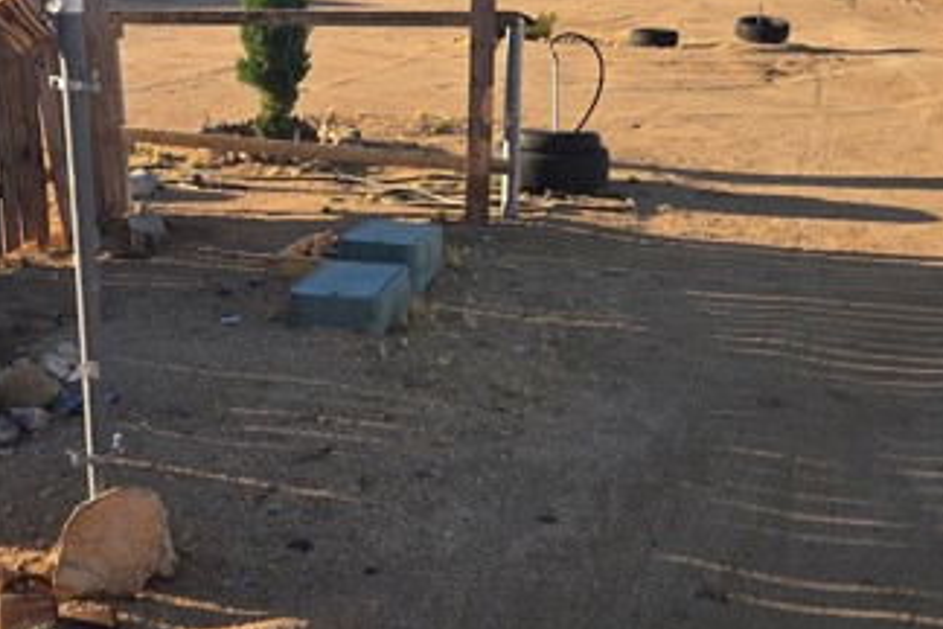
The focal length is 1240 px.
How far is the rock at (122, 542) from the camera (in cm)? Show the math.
Opposite edges: (52, 553), (177, 553)
Actual size ≈ 31.4 cm
Size in pixels = 177 - 52 = 125 px
Depth = focal length * actual size / size in pixels = 1240 * 31.4 / 125 = 311.5 cm
